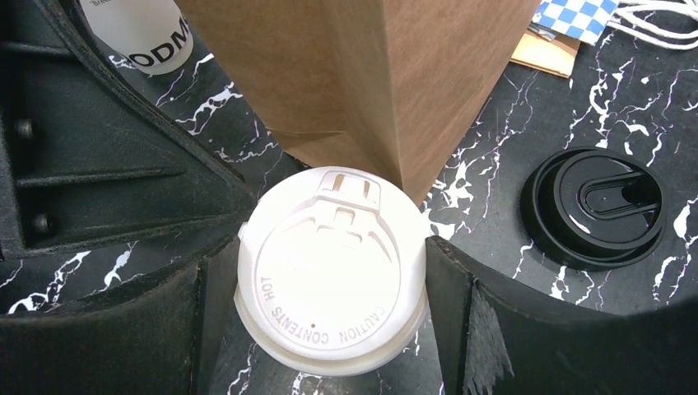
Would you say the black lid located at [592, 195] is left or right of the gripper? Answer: right
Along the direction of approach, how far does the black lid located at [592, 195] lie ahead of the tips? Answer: 7.2cm
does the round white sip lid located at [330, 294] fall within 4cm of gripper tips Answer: yes
